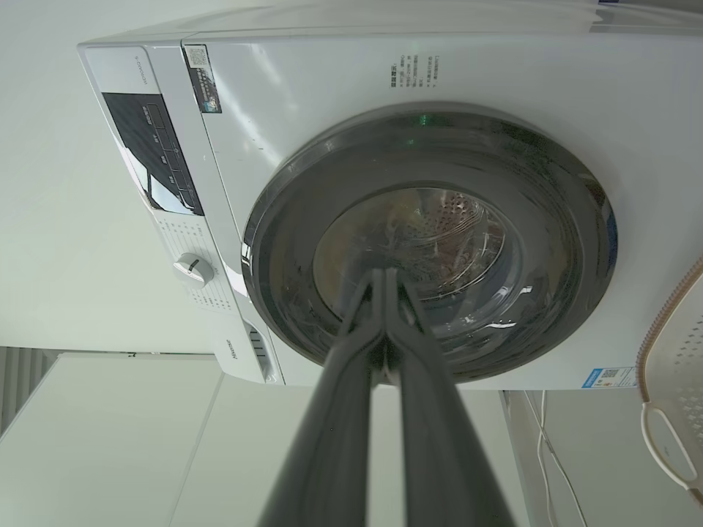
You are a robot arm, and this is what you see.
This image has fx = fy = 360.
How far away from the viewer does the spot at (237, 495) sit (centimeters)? 122.1 cm
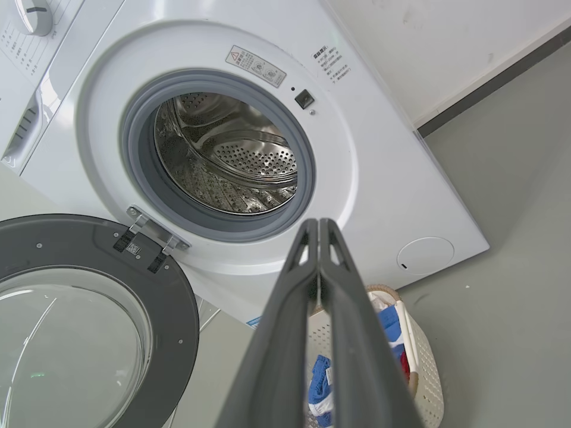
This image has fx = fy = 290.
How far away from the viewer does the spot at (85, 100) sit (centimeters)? 47.8 cm
